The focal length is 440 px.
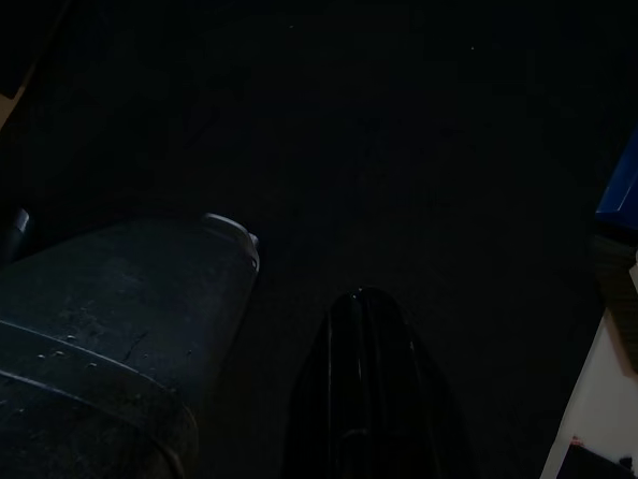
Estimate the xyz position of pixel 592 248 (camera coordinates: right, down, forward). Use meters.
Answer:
(0.232, 0.008, 0.368)

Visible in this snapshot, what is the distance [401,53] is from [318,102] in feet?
0.273

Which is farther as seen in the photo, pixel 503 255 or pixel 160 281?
pixel 503 255

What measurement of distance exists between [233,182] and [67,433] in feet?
0.890

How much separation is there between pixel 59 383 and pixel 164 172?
0.891 ft

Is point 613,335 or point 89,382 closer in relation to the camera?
point 89,382

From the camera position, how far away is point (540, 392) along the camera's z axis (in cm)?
34.2

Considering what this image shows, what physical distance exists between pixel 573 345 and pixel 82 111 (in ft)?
1.384

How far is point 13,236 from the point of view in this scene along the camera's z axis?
298 millimetres

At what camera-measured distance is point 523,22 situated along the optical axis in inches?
14.83

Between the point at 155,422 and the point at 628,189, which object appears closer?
the point at 155,422

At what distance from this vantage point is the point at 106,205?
312 mm

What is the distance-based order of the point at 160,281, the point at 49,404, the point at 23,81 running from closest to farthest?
the point at 49,404
the point at 160,281
the point at 23,81

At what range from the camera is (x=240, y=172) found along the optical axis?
0.325m

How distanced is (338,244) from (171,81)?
17.7 centimetres

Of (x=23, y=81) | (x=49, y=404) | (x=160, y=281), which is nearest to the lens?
(x=49, y=404)

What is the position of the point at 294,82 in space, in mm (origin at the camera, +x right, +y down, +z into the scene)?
(-19, -124, 340)

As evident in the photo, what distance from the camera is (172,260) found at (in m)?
0.121

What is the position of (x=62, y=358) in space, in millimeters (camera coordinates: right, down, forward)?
(-43, 20, 72)

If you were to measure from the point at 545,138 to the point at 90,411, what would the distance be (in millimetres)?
395

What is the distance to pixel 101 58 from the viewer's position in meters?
0.322

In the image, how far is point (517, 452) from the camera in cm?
33.2

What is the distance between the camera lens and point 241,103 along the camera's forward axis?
1.090 feet
